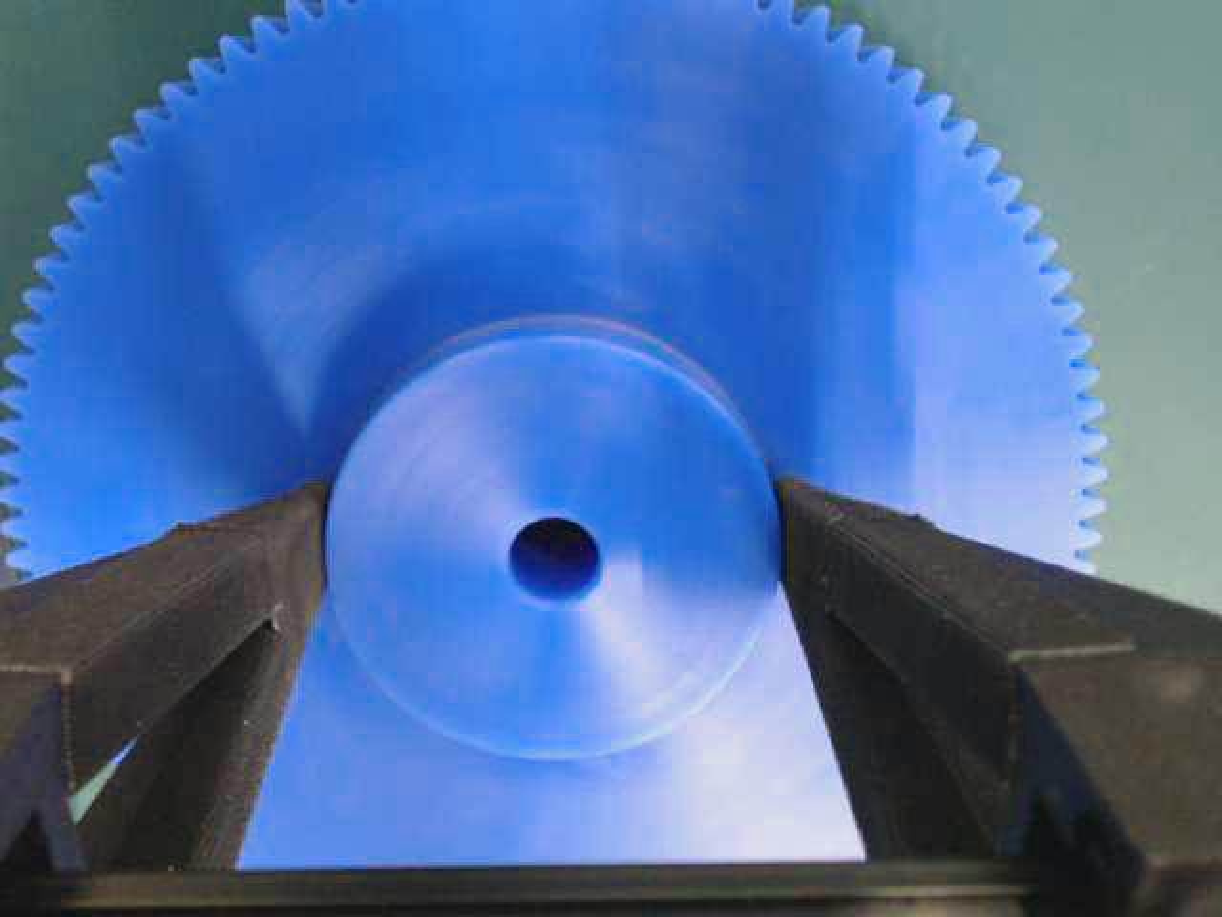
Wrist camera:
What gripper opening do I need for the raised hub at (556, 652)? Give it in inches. around 2.4 inches
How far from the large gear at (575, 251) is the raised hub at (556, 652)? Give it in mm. around 54 millimeters
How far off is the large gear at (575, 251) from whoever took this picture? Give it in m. around 0.159 meters
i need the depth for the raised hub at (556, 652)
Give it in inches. around 6.5 inches
